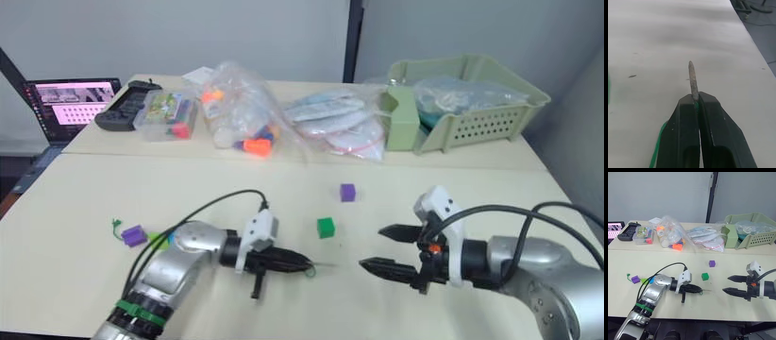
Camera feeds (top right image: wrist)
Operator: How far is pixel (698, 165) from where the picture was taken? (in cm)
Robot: About 6.0 cm from the camera.
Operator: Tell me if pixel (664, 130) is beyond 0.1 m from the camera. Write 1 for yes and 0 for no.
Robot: 0
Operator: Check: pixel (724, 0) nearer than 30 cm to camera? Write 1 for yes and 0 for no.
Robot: 0
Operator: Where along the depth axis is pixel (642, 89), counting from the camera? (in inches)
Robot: It's about 5.8 in away.
